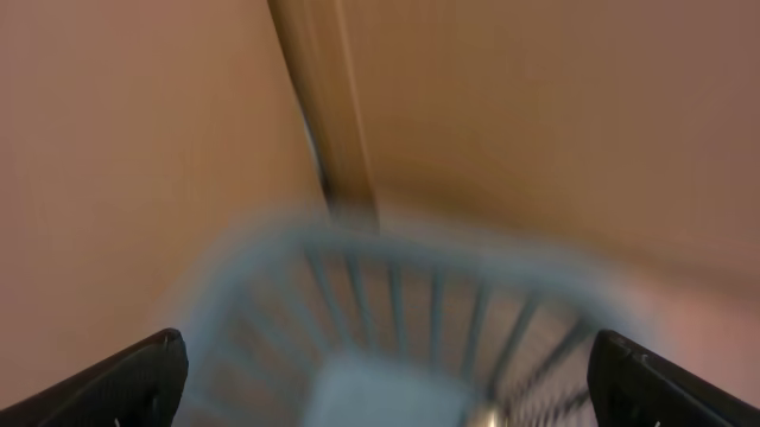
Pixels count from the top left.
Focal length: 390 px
range to the basket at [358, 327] from gripper tips = 335 mm
